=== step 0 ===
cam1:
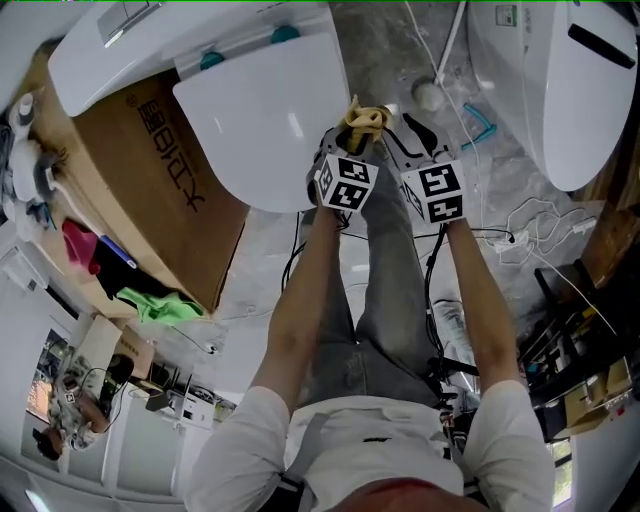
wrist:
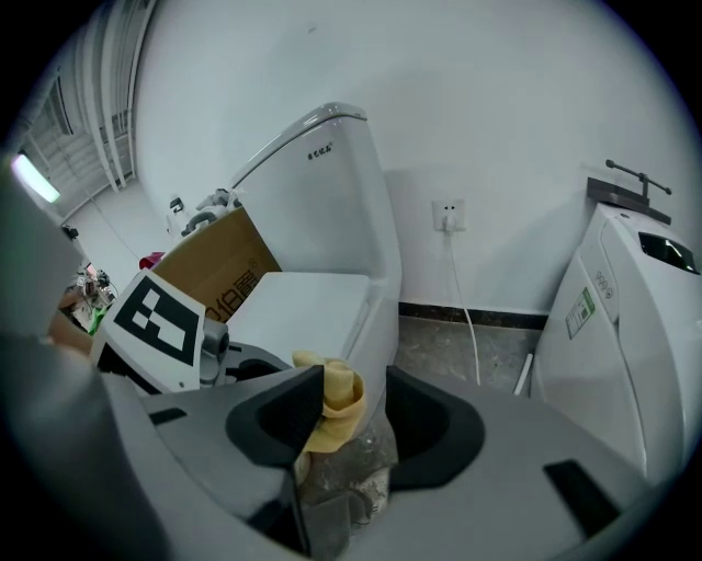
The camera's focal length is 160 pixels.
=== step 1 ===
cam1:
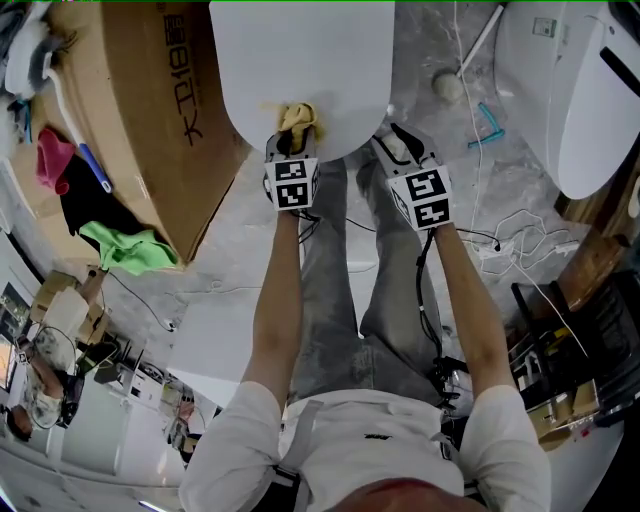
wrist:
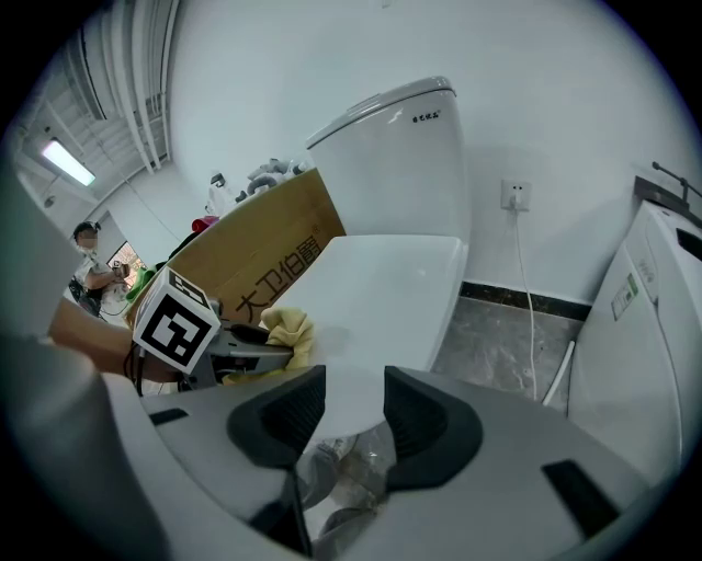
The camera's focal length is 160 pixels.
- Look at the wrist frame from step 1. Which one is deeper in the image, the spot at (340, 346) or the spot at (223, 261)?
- The spot at (223, 261).
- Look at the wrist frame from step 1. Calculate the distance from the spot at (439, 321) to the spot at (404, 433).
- 6.6 inches.
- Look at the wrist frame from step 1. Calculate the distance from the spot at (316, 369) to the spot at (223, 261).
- 16.8 inches.
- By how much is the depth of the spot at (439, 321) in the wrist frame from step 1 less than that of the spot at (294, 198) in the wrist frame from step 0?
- 3.6 inches.
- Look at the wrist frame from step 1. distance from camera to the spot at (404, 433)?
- 2.9 inches.
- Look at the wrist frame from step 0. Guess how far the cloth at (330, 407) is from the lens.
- 5.0 inches.
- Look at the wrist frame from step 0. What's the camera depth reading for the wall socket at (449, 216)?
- 15.1 inches.
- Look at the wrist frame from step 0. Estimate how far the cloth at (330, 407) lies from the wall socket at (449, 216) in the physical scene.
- 18.5 inches.
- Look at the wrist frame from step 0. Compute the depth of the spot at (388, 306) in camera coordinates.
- 15.0 inches.
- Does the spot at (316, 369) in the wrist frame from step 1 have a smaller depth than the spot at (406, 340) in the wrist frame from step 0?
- Yes.
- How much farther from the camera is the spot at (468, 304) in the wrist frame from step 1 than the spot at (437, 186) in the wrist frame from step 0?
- 10.9 inches.
